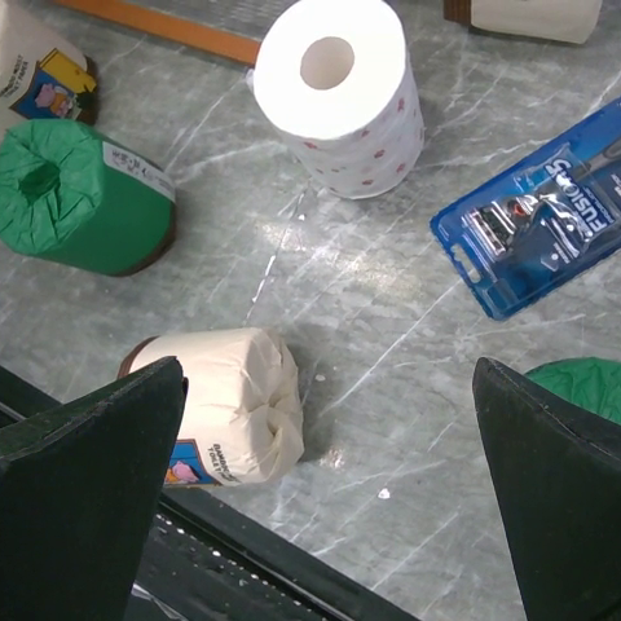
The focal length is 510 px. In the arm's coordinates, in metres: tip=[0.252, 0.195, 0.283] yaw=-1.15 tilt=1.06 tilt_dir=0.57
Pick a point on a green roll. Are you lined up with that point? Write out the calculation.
Green roll: pixel (74, 199)
Going straight down, the gripper lands at: (430, 384)
Gap right in the image ≈ -0.250 m
Gap up in the image ≈ 0.135 m
Image right, in the arm's axes = (cos(yaw), sin(yaw)) = (cos(-1.15), sin(-1.15)) = (0.408, -0.913)
Image up, in the arm's axes = (-sin(yaw), cos(yaw)) = (0.913, 0.408)
Move = gap right × image right + gap up × image up = -0.250 × (0.408, -0.913) + 0.135 × (0.913, 0.408) = (0.021, 0.283) m
Target = tip + move = (0.252, 0.195) + (0.021, 0.283) = (0.273, 0.478) m
Distance to move = √(0.021² + 0.283²) = 0.284 m
Lined up (within 0.02 m)? 0.284 ≥ 0.02, so no
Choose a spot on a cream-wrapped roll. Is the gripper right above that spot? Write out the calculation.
Cream-wrapped roll: pixel (241, 430)
Going straight down, the gripper lands at: (430, 384)
Gap right in the image ≈ -0.111 m
Gap up in the image ≈ -0.031 m
Image right, in the arm's axes = (cos(yaw), sin(yaw)) = (cos(-1.15), sin(-1.15)) = (0.408, -0.913)
Image up, in the arm's axes = (-sin(yaw), cos(yaw)) = (0.913, 0.408)
Move = gap right × image right + gap up × image up = -0.111 × (0.408, -0.913) + (-0.031) × (0.913, 0.408) = (-0.074, 0.089) m
Target = tip + move = (0.252, 0.195) + (-0.074, 0.089) = (0.178, 0.284) m
Distance to move = √((-0.074)² + 0.089²) = 0.116 m
Lined up (within 0.02 m)? 0.116 ≥ 0.02, so no
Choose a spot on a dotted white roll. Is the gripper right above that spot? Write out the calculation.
Dotted white roll: pixel (337, 91)
Going straight down, the gripper lands at: (430, 384)
Gap right in the image ≈ -0.043 m
Gap up in the image ≈ 0.189 m
Image right, in the arm's axes = (cos(yaw), sin(yaw)) = (cos(-1.15), sin(-1.15)) = (0.408, -0.913)
Image up, in the arm's axes = (-sin(yaw), cos(yaw)) = (0.913, 0.408)
Move = gap right × image right + gap up × image up = -0.043 × (0.408, -0.913) + 0.189 × (0.913, 0.408) = (0.155, 0.116) m
Target = tip + move = (0.252, 0.195) + (0.155, 0.116) = (0.407, 0.311) m
Distance to move = √(0.155² + 0.116²) = 0.194 m
Lined up (within 0.02 m)? 0.194 ≥ 0.02, so no
